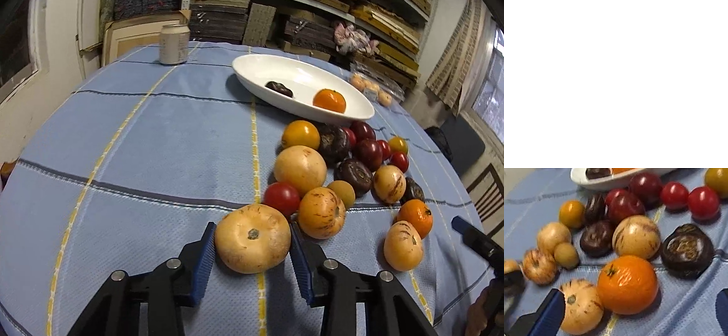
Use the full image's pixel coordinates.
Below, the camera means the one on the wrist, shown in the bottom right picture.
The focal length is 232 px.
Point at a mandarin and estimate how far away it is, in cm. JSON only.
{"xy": [627, 285], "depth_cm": 15.9}
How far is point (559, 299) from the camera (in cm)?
10.6
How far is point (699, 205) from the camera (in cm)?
20.9
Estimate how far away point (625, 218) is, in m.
0.234
